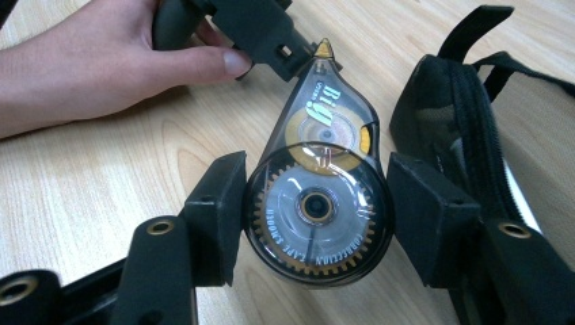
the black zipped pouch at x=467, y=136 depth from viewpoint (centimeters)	12
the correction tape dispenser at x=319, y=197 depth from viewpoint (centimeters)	9
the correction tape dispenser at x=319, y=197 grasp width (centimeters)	4
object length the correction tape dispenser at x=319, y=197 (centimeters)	7
